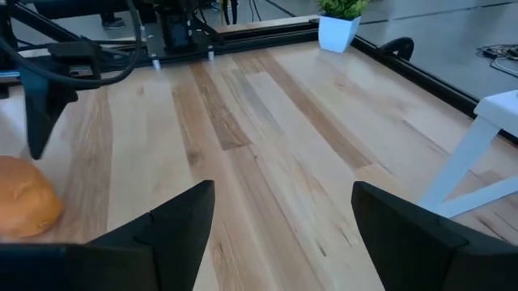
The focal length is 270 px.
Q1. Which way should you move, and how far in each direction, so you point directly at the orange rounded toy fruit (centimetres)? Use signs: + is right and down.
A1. [-20.4, 6.8]

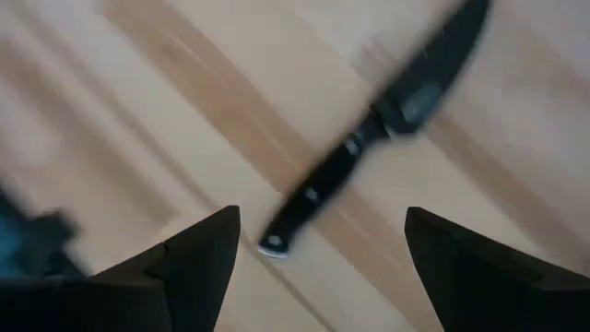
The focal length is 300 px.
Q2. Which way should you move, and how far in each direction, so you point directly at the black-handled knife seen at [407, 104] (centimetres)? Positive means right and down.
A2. [5.0, -3.1]

